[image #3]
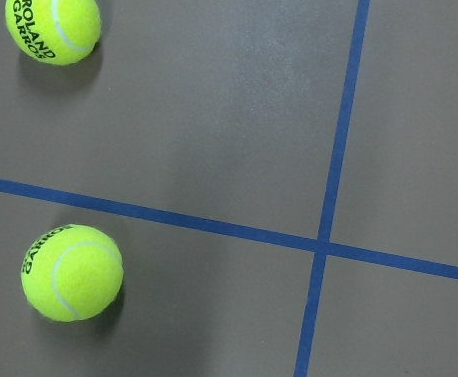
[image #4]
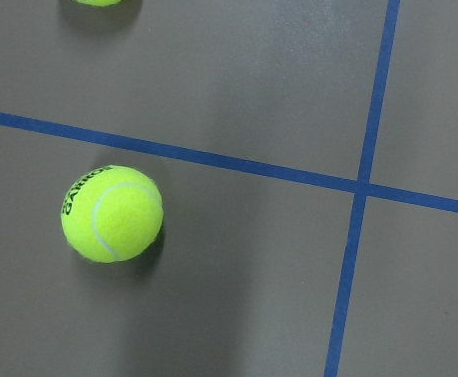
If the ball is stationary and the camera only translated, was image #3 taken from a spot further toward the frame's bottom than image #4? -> no
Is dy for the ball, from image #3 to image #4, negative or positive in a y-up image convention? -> positive
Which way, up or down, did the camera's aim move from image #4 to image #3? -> up
